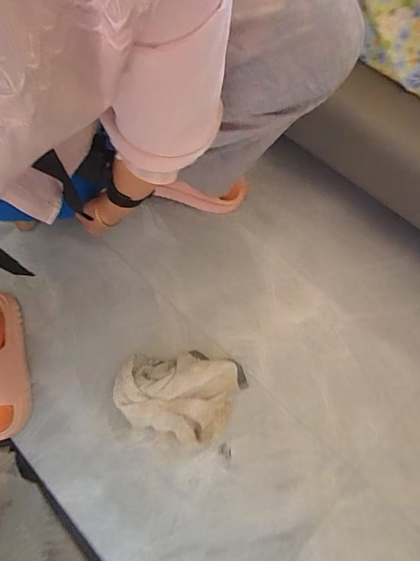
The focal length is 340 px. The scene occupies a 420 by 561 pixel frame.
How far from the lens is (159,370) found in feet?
1.86

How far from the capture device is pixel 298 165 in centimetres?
76.9

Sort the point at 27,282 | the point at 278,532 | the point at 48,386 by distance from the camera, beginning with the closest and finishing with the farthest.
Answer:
1. the point at 278,532
2. the point at 48,386
3. the point at 27,282

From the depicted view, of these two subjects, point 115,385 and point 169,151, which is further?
point 115,385

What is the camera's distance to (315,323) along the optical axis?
2.088ft

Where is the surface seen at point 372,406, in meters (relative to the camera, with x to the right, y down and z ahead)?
(0.282, 0.221, 0.571)

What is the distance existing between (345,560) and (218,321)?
1.409 feet

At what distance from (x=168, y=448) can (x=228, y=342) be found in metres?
0.21

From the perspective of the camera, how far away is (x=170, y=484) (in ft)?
1.74

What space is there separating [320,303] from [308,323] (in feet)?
0.16

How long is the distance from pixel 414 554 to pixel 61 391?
2.074 feet

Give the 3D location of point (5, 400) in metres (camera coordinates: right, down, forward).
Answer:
(-0.342, 0.201, 0.543)

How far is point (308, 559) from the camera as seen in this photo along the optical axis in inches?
19.15

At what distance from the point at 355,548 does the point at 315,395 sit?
0.765 ft

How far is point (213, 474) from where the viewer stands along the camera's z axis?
1.758 ft

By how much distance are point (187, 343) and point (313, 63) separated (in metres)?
0.45

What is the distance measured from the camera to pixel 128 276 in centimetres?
66.9

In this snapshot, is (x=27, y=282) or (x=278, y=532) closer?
(x=278, y=532)

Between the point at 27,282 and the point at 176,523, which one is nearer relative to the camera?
the point at 176,523

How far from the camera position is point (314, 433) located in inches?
21.93

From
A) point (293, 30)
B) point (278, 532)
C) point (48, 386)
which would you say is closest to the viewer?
point (293, 30)

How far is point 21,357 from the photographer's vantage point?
0.60 m

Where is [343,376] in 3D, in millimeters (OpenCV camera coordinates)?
(237, 175, 593)
